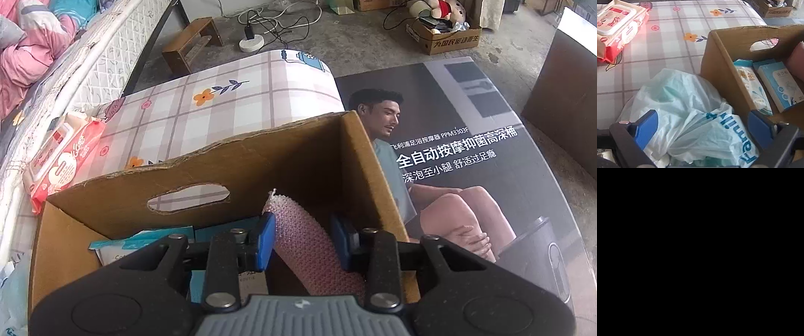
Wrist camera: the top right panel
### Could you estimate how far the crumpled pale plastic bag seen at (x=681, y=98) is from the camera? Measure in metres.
Depth: 0.236 metres.

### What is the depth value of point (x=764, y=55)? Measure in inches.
Maybe 16.8 inches.

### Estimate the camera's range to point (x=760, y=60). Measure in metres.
It's roughly 0.436 metres from the lens.

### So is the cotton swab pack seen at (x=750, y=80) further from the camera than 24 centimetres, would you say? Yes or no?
Yes

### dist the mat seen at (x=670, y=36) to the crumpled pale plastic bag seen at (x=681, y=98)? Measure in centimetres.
26.0 centimetres or so.

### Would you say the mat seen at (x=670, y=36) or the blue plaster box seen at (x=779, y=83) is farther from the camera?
The mat, I'd say.

